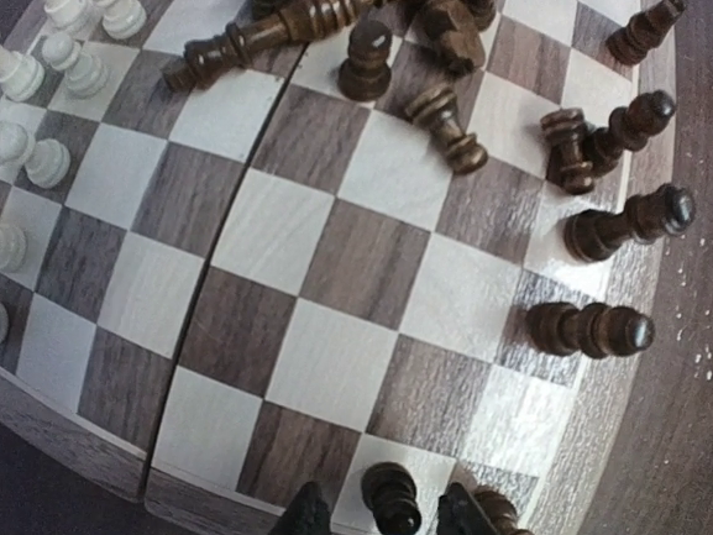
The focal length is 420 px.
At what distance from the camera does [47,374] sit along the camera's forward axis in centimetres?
10.9

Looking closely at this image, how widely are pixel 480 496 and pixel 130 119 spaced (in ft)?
0.54

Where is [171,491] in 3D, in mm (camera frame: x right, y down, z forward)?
(-58, 67, 106)

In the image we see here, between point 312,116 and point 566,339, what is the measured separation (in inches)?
3.90

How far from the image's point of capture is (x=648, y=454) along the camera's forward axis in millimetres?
139

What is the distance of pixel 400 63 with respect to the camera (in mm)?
126

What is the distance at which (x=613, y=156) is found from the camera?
0.364 feet

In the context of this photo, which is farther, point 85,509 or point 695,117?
point 695,117

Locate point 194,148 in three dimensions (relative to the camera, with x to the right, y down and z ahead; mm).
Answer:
(-50, -37, 119)

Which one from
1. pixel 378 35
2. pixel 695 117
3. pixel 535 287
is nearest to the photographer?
pixel 378 35

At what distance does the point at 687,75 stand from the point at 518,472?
22.3 cm

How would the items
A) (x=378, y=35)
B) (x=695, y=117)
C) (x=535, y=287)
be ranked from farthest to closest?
(x=695, y=117) → (x=535, y=287) → (x=378, y=35)

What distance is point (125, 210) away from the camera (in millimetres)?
116

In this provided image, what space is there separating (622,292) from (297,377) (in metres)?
0.11

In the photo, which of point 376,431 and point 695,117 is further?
point 695,117

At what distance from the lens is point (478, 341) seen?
11.7 cm

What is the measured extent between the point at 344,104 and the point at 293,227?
0.04m

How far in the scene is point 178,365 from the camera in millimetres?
112

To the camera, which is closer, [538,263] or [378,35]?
[378,35]

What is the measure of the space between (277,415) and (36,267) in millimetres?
96

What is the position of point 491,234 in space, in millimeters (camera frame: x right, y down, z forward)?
(40, -10, 121)

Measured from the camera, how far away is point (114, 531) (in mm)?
127

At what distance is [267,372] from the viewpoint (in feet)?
0.37
